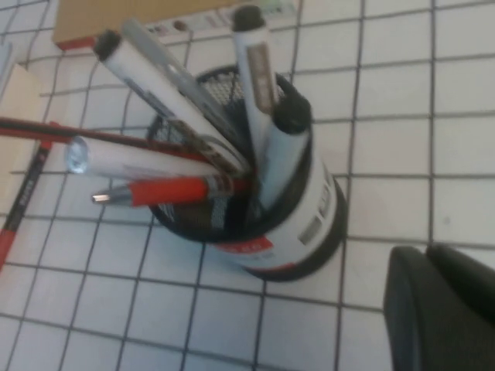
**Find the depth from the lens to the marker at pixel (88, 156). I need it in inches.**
Approximately 7.4 inches.

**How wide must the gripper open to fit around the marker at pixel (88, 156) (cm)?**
I'd put it at 1.4 centimetres.

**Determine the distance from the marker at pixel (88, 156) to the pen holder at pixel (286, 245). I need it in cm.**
I'd say 10.7 centimetres.

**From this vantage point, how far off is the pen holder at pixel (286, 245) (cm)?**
Looks like 23.9 centimetres.

